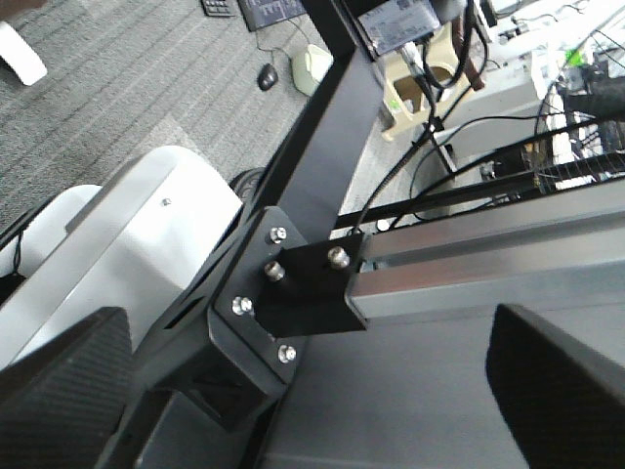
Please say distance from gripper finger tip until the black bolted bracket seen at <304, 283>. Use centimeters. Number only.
11.6
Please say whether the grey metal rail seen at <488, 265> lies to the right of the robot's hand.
yes
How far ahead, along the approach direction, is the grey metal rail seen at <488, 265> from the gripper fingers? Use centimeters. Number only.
6.2
